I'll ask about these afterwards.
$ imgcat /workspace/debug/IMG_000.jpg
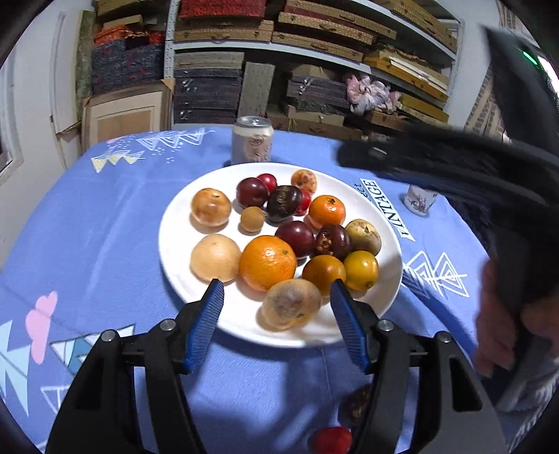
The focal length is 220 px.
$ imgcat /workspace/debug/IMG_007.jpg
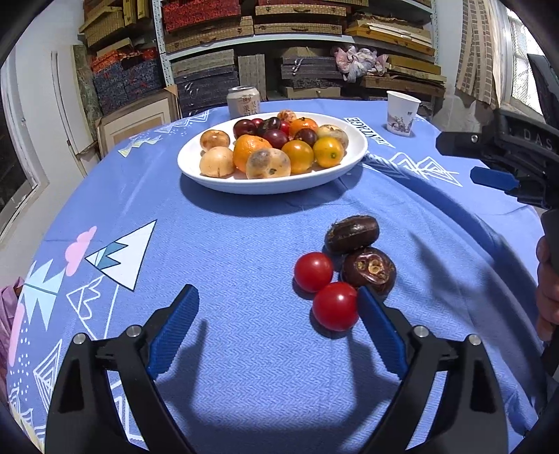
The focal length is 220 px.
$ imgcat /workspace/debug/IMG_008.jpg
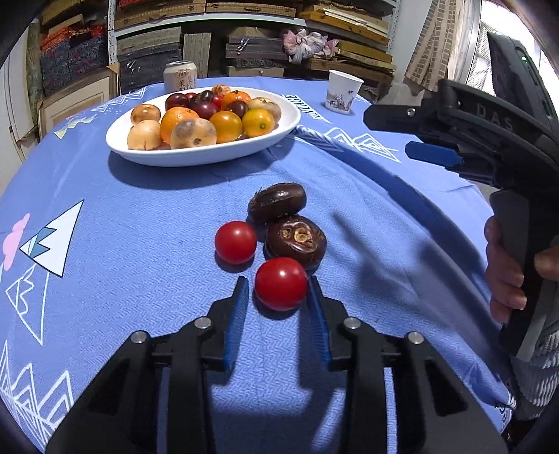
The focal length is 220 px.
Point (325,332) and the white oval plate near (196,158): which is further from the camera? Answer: The white oval plate near (196,158).
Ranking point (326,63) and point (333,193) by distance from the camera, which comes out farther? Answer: Point (326,63) is farther.
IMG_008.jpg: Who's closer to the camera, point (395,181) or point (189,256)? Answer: That would be point (189,256).
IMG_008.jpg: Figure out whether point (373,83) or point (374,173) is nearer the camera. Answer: Point (374,173) is nearer the lens.
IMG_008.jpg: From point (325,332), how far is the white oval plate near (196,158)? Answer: The distance is about 16.3 centimetres.
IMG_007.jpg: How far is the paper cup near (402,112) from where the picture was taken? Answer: It's 31.7 centimetres away.
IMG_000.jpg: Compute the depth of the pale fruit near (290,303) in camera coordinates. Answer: Its depth is about 13.8 centimetres.
